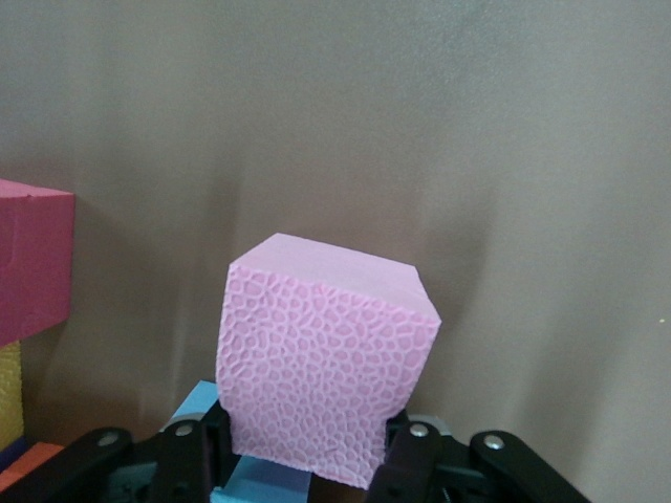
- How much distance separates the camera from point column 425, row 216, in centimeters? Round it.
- 17 cm
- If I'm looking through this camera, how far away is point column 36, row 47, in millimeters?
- 166 mm
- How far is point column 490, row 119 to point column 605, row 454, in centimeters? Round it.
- 16 cm
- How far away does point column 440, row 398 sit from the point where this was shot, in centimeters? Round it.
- 18 cm
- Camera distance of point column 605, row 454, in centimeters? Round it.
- 18 cm
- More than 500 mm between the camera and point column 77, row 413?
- no
